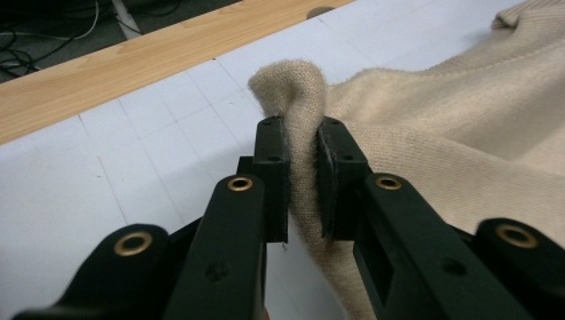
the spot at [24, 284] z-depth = 0.165 metres
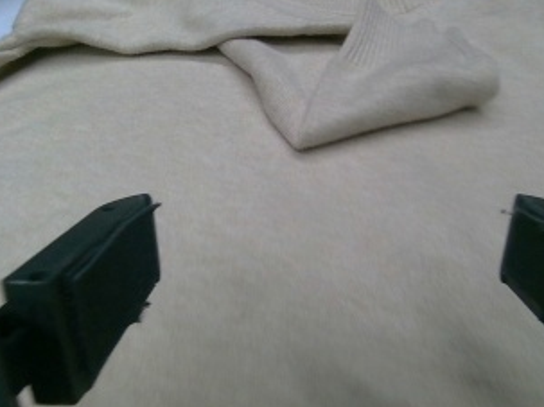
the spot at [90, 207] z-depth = 0.194 metres
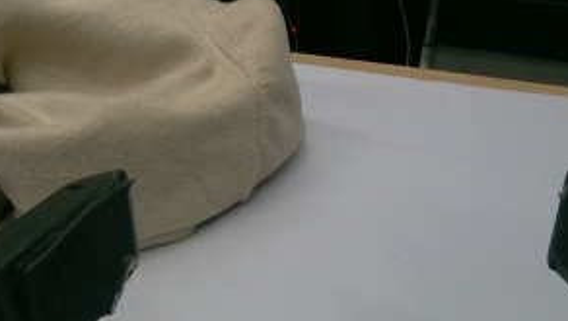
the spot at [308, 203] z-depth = 0.244 metres
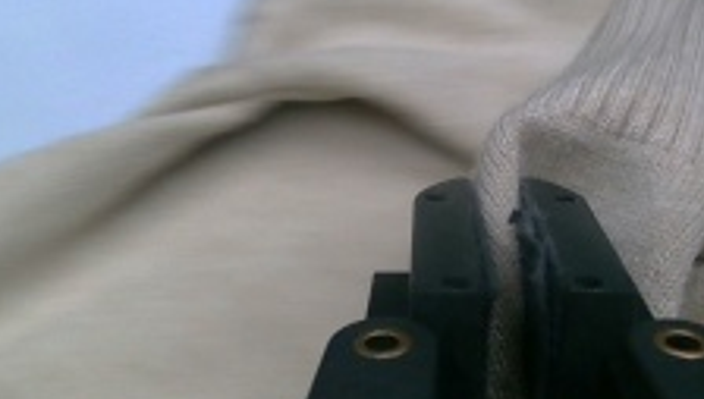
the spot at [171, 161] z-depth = 0.188 metres
